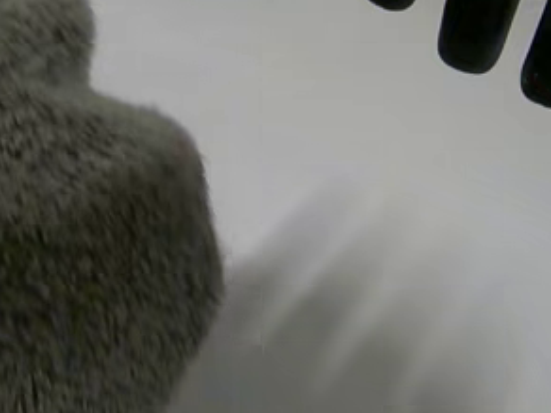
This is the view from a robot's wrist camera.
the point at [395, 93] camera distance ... 43.9 centimetres
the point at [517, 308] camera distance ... 30.5 centimetres
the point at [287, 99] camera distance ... 40.5 centimetres
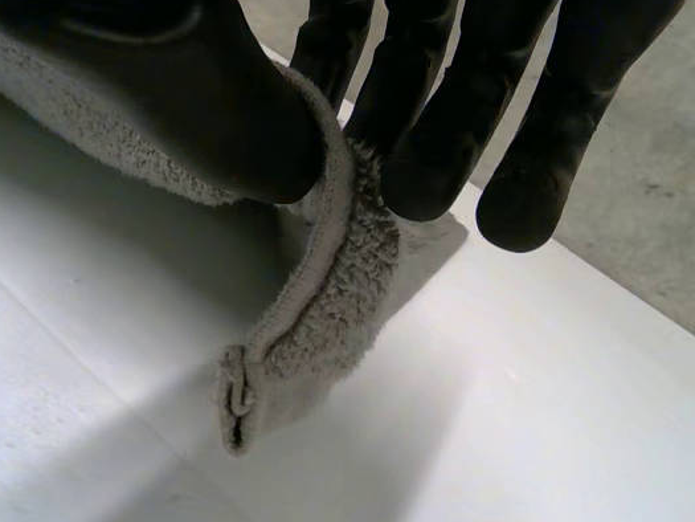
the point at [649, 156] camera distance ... 55.3 centimetres
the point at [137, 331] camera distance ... 19.3 centimetres
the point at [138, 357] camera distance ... 18.4 centimetres
